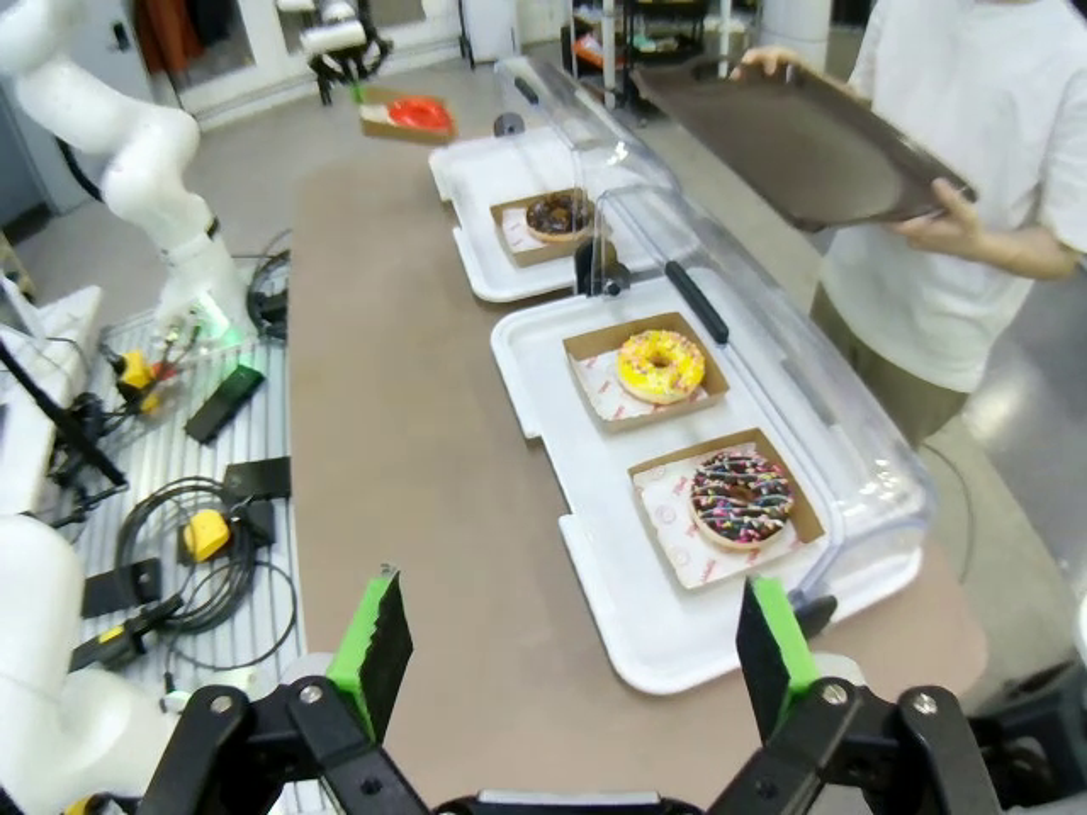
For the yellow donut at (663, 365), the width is 90 millimetres.
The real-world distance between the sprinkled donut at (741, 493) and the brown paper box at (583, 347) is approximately 251 millimetres.
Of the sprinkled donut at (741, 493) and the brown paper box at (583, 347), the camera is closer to the sprinkled donut.
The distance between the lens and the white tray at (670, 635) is 485 millimetres.
